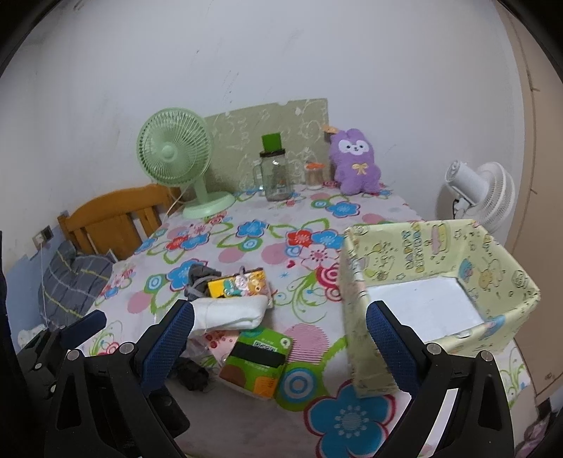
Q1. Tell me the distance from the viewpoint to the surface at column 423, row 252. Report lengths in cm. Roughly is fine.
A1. 23 cm.

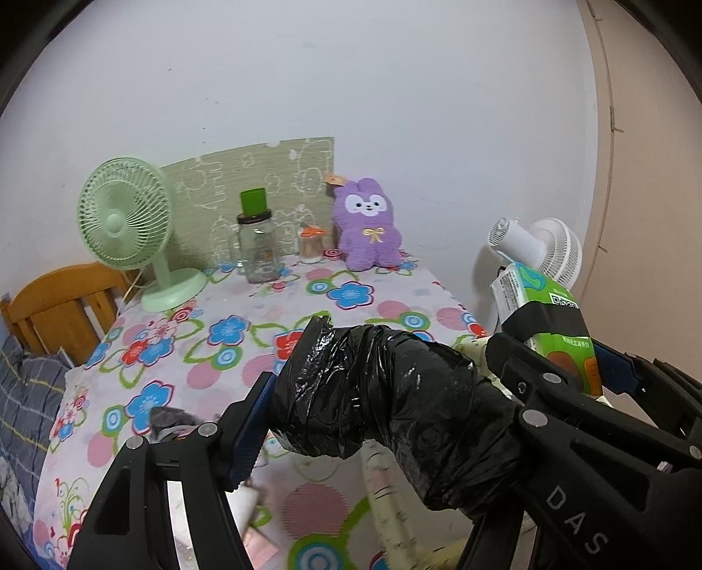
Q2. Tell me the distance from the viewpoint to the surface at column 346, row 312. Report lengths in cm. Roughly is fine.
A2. 43 cm.

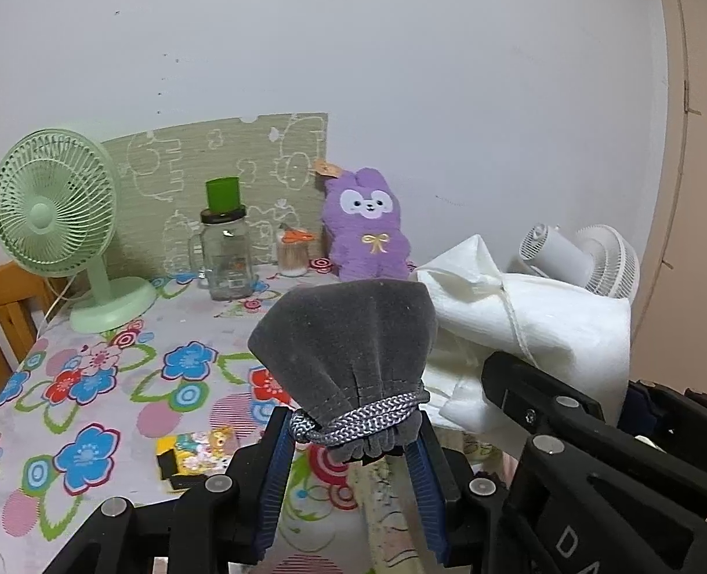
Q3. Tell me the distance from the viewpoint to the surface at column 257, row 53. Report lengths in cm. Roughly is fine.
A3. 51 cm.

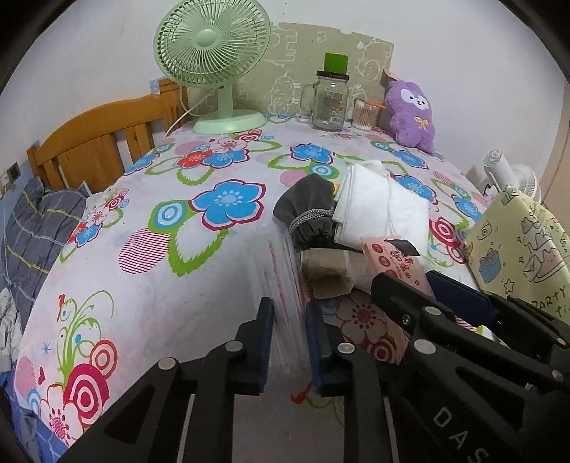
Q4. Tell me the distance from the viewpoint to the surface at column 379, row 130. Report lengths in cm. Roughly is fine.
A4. 50 cm.

